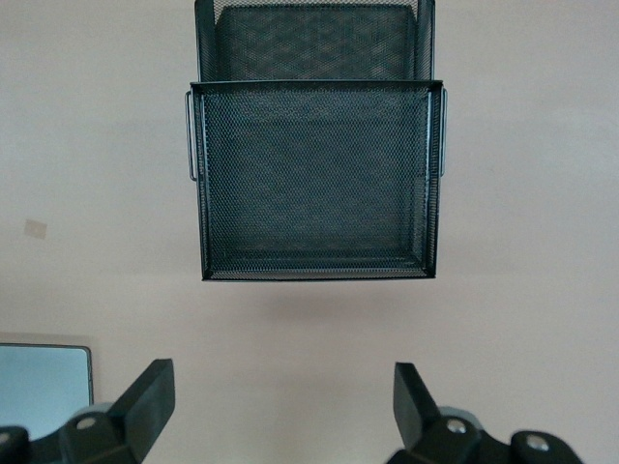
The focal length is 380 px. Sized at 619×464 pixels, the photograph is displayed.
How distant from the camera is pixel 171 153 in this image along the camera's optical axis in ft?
1.71

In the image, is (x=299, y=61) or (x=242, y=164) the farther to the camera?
(x=299, y=61)

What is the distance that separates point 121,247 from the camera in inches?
21.29

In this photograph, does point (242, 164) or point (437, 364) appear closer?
point (242, 164)

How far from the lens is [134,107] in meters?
0.51

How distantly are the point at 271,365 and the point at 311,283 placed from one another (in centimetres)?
14.3

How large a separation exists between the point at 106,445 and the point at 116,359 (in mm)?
546

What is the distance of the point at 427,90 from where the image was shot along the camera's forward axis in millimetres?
379

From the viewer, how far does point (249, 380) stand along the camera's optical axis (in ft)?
1.88

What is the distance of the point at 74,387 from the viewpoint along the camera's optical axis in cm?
56.7

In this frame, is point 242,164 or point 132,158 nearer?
point 242,164

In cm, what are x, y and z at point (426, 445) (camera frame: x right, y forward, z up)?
(3.0, 9.7, -5.5)

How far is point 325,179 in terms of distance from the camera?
0.52 metres

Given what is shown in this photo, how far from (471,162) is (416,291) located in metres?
0.20

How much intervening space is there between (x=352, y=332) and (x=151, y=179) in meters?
0.37

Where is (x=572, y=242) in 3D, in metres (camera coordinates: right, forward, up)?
(0.382, 0.545, -0.013)

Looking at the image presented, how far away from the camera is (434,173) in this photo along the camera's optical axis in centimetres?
40.2
